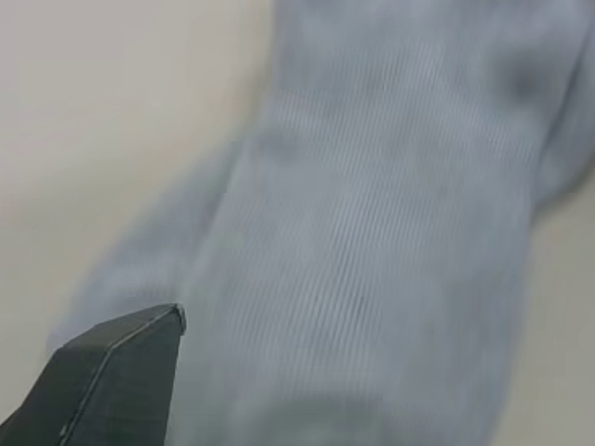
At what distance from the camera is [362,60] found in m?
0.198

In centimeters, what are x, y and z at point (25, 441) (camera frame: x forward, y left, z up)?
(6.1, 2.6, -2.1)

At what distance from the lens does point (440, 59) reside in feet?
0.643

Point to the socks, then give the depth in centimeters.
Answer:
[370,318], 14.6 centimeters

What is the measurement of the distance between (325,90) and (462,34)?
0.048 meters

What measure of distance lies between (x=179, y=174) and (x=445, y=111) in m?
0.079

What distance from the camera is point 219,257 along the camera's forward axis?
162 millimetres

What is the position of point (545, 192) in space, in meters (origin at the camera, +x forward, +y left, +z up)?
(0.171, -0.068, 0.008)

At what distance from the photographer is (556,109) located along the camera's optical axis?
18.4cm

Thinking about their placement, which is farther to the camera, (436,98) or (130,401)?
(436,98)

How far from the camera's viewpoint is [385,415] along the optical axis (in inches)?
5.44

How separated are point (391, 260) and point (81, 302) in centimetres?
7.9

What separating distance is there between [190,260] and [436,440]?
0.075m

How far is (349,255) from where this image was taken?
0.153m

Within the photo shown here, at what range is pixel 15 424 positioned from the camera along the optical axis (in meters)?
0.064

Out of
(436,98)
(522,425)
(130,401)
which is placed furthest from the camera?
(436,98)

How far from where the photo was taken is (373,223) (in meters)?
0.162
